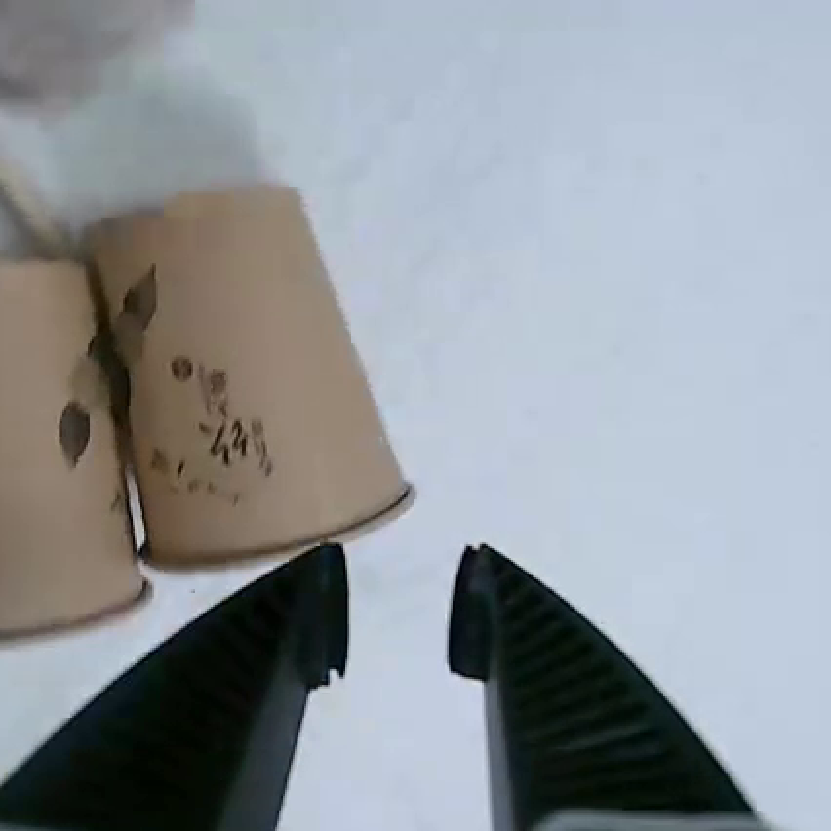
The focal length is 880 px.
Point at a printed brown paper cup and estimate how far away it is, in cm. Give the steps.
Location: (237, 400)
Opposite edges: (130, 393), (356, 349)
Size in pixels = sqrt((356 - 130)^2 + (393 - 349)^2) = 230 px
True size: about 5.8 cm
Distance from the camera = focal length * true size / size in pixels = 880 * 5.8 / 230 = 22.2 cm
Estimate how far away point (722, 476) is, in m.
0.321
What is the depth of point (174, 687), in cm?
10.6
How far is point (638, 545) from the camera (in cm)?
31.7
